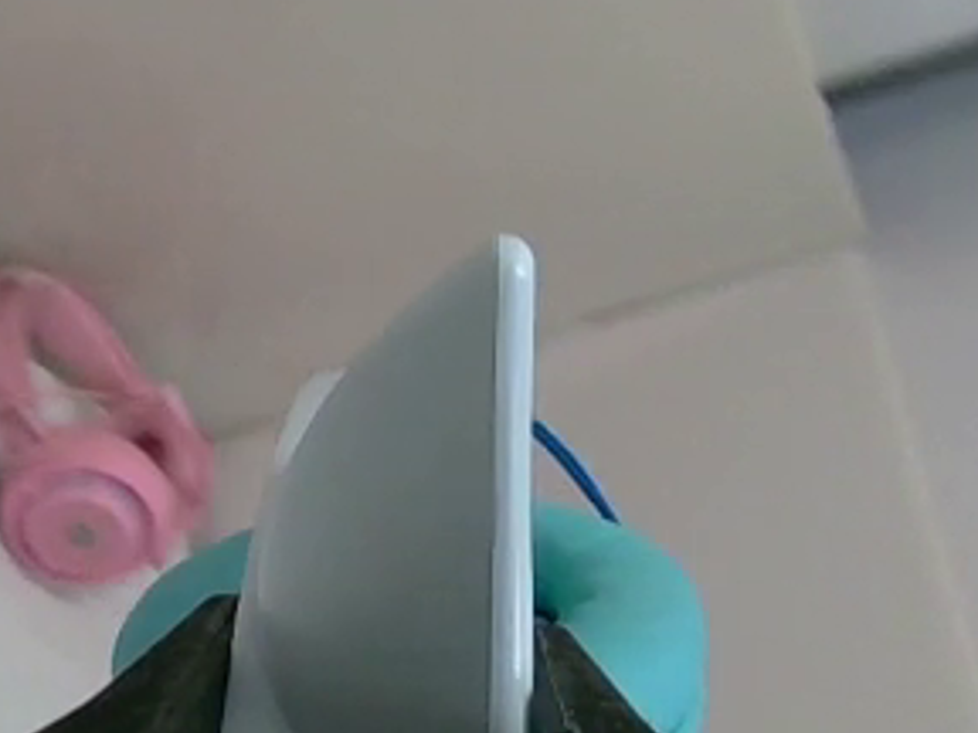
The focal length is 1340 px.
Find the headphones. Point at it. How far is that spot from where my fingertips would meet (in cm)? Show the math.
Where the fingertips would meet: at (383, 636), depth ≈ 14.9 cm
Headphones: at (93, 500), depth ≈ 80.8 cm
Forward = object depth - fingertip depth = 80.8 - 14.9 = 65.9 cm
Right of the fingertips ≈ -20.3 cm
Down from the fingertips ≈ -0.9 cm
Straight-line distance = sqrt(forward^2 + right^2 + down^2) = sqrt(65.9^2 + (-20.3)^2 + (-0.9)^2) = 69.0 cm
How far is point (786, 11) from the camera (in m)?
0.73
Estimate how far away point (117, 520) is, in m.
0.82
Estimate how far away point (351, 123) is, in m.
0.79
